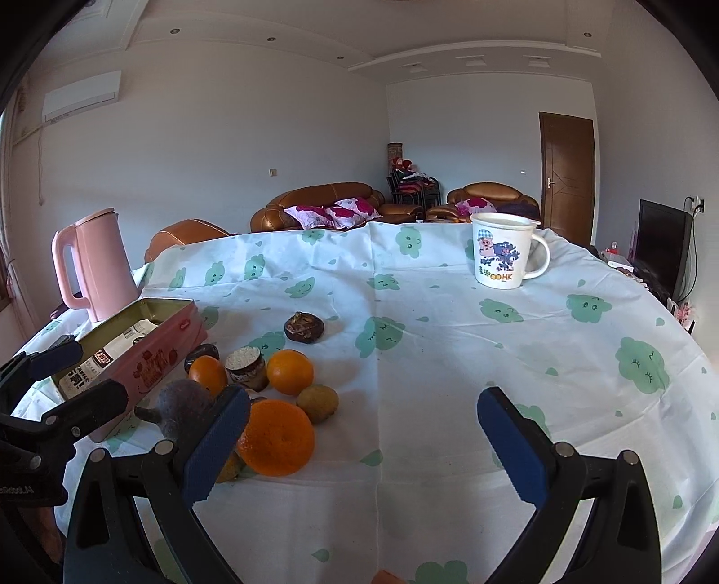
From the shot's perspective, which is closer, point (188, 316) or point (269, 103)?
point (188, 316)

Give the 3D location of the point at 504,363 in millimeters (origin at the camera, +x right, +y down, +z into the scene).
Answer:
(124, 47, 218)

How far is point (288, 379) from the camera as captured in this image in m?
0.196

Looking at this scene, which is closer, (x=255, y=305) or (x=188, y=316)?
(x=188, y=316)

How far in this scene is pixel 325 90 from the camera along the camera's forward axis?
2.876 meters

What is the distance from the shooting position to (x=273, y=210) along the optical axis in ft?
8.435

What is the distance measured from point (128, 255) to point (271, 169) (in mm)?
1780

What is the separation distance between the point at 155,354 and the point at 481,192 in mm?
4067

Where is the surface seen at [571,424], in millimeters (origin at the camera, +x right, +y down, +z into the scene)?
(150, 83, 144)

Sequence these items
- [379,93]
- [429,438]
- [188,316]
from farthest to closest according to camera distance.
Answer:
[379,93], [188,316], [429,438]

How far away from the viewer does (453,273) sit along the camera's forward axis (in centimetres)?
42.0

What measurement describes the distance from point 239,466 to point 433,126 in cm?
484.2

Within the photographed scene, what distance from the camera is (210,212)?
2269mm

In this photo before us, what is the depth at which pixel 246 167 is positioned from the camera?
2444 millimetres

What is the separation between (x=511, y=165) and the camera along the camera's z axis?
3274 mm

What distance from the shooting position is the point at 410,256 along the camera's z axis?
17.92 inches

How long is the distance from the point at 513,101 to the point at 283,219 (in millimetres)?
3762
